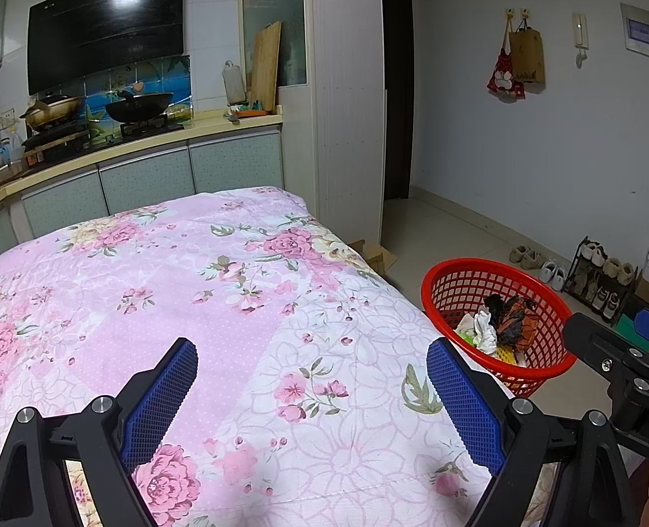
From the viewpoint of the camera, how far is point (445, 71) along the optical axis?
69.90 inches

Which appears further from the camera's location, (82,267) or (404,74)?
(404,74)

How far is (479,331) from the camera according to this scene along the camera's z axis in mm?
344

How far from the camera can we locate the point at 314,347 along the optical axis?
23.6 centimetres

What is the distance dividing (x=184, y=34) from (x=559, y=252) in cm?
250.1

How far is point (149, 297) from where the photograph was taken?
0.956 ft

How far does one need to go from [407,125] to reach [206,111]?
154.2 centimetres

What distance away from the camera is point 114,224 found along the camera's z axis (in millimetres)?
447

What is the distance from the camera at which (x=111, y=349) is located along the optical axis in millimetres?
227

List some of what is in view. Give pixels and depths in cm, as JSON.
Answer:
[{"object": "flowered quilt", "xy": [221, 308], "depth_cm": 28.2}]

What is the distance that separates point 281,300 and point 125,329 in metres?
0.161

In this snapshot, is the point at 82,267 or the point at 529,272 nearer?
the point at 82,267

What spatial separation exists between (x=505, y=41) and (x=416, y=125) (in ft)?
3.528

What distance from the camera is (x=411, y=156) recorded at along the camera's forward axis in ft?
7.800

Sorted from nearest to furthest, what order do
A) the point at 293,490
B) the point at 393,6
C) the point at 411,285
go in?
the point at 293,490 → the point at 411,285 → the point at 393,6

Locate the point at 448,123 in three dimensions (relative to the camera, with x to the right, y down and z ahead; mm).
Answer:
(924, -1024, 1969)

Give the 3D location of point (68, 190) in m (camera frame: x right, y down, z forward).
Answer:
(-0.935, -0.268, 0.810)

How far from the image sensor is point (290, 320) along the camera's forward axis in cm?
26.6
